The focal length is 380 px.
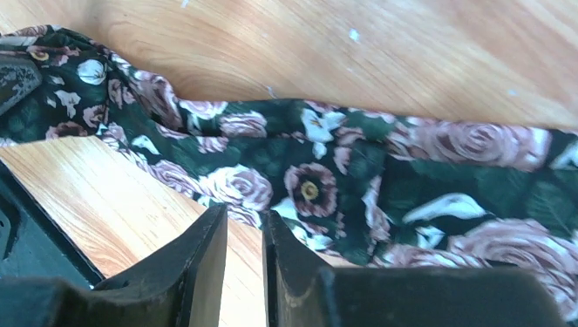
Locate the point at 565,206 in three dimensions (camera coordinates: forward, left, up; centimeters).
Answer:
(12.2, -8.5, -1.3)

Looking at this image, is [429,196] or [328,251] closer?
[429,196]

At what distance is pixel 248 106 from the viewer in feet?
0.498

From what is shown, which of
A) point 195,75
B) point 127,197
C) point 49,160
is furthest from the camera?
point 49,160

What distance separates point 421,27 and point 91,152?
0.632 feet

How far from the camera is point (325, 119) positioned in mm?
143

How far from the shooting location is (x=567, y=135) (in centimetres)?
11.7

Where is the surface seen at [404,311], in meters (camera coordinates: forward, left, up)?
(0.032, -0.010, -0.013)

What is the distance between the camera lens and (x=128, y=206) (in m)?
0.220

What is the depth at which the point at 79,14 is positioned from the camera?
186 millimetres

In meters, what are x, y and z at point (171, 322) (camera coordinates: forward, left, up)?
(0.062, 0.020, -0.027)

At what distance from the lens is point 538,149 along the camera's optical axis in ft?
0.398

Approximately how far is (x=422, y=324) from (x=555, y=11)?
0.374 feet

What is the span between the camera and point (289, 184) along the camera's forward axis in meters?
0.152

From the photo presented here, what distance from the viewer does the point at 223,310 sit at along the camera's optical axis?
21.3 cm

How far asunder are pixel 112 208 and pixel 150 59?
106 millimetres

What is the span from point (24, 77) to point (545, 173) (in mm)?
196

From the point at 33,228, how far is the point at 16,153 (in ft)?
0.210

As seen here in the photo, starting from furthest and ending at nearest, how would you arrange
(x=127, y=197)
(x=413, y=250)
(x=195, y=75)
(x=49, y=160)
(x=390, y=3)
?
(x=49, y=160)
(x=127, y=197)
(x=195, y=75)
(x=413, y=250)
(x=390, y=3)

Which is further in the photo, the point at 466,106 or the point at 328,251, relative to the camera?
the point at 328,251

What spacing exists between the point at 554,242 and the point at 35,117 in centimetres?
20.9

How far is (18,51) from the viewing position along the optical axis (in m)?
0.152

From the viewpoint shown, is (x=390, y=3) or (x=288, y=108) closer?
(x=390, y=3)
